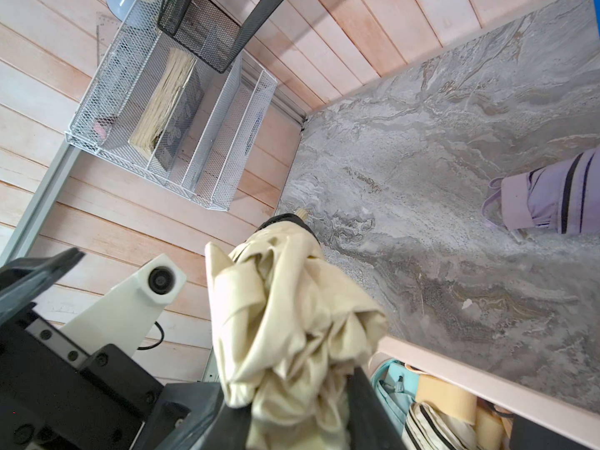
Q1. how far away is the point at (144, 231) from the camera in this shot
Use mm.
A1. 632

Q2. Depth to the point at (179, 256), please. Use mm.
A2. 672

Q3. Using depth, how far is the point at (551, 383) from the point at (236, 335)? Use mm.
A3. 295

Q4. Estimate the distance from the camera to the point at (268, 131). Use mm.
A4. 761

